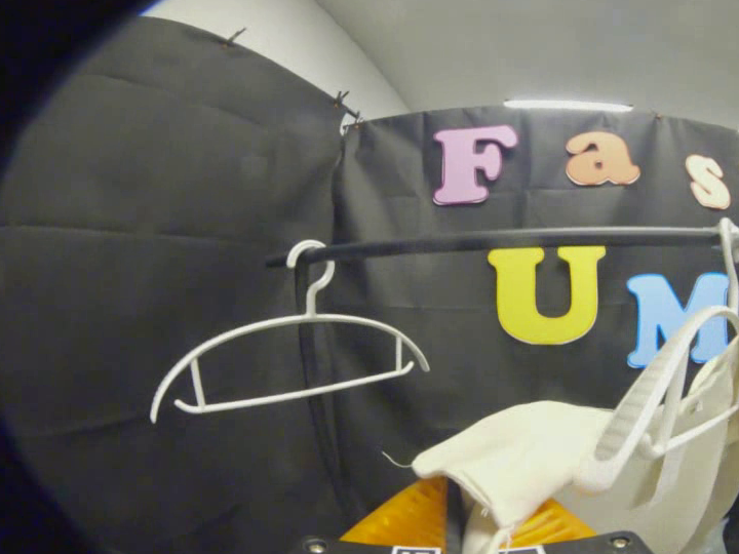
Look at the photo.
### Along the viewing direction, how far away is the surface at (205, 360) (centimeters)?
about 69.2 cm

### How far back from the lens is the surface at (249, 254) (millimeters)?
about 865 mm

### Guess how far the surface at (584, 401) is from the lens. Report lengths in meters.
about 0.680 m

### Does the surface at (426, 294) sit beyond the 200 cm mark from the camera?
no

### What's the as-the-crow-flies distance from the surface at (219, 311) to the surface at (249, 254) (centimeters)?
about 19.7 cm

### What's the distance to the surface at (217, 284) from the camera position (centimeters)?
about 76.3 cm

